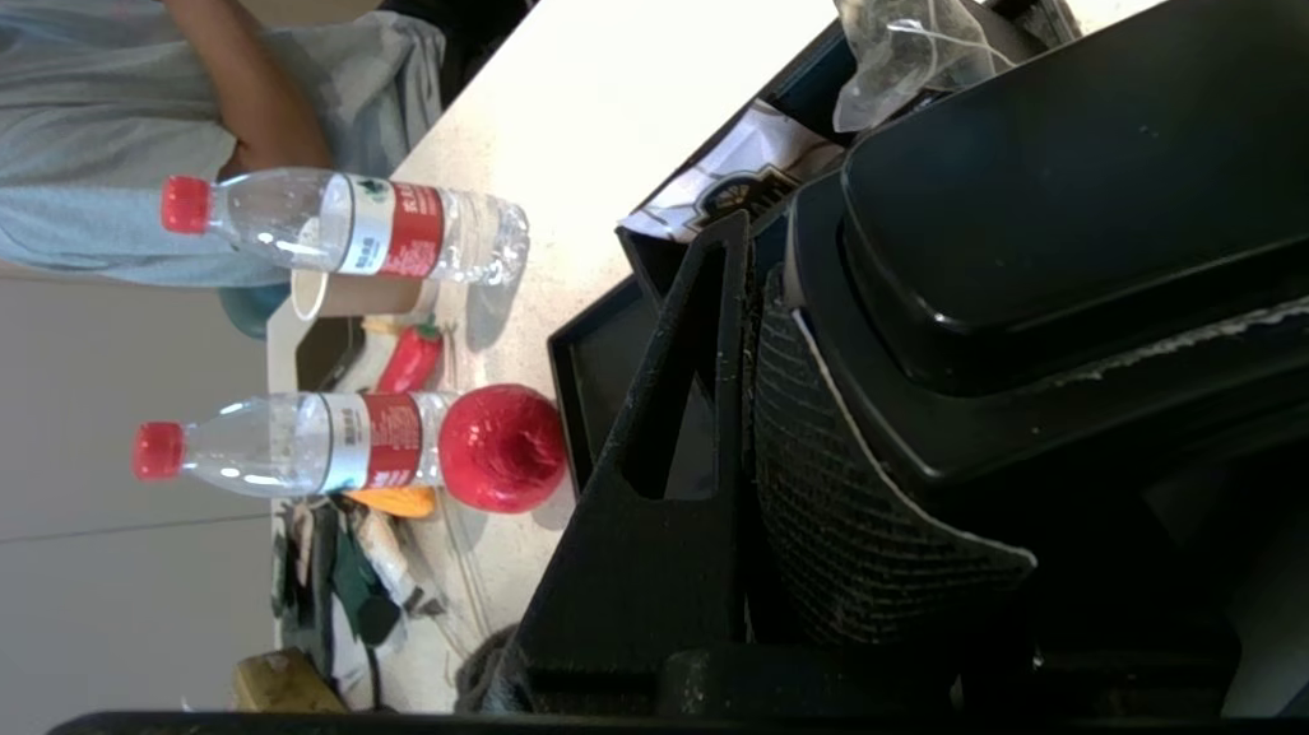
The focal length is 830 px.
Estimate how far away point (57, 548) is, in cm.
156.3
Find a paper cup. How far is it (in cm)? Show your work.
Pixel: (328, 293)
Edge pixels: (291, 295), (435, 295)
Apparent size = 435 - 291 = 144 px
Physical size: about 10.8 cm
Distance from the camera = focal length * physical size / apparent size = 830 * 10.8 / 144 = 62.2 cm
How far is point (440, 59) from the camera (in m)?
1.143
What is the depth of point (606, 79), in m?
0.525
